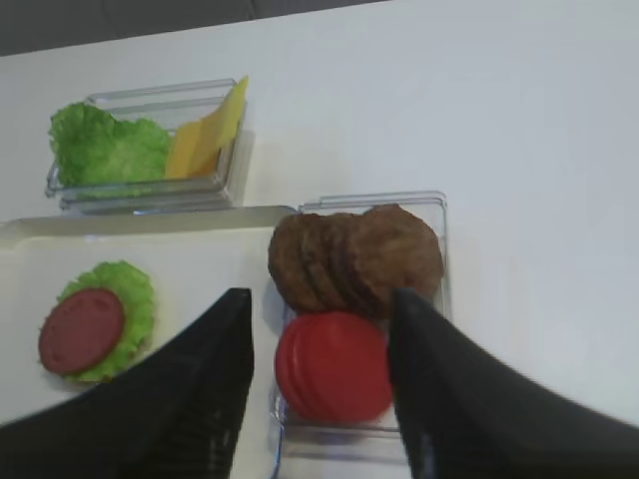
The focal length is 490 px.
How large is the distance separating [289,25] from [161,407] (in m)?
0.683

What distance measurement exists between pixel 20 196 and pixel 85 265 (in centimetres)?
16.9

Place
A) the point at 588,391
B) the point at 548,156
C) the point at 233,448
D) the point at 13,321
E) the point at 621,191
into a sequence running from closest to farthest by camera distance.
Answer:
the point at 233,448 < the point at 588,391 < the point at 621,191 < the point at 548,156 < the point at 13,321

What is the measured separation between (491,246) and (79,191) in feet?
1.329

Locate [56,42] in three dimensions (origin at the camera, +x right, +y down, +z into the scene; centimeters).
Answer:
(-58.6, -40.2, 108.3)

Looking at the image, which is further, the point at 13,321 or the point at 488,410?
the point at 13,321

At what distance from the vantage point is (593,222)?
431 mm

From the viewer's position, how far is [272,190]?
531 millimetres

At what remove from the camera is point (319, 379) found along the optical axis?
13.93 inches

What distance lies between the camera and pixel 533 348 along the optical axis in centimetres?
38.8

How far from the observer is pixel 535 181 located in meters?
0.465

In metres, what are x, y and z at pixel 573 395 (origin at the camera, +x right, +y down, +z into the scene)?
(0.187, 0.127, 0.365)

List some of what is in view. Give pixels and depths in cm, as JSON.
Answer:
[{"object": "tomato slices", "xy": [335, 365], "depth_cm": 35.9}]

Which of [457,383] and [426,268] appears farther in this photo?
[426,268]

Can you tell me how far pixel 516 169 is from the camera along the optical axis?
0.477 metres

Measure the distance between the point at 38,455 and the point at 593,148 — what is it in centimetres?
51.8

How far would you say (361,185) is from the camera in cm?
50.7

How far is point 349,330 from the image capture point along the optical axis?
38.0cm
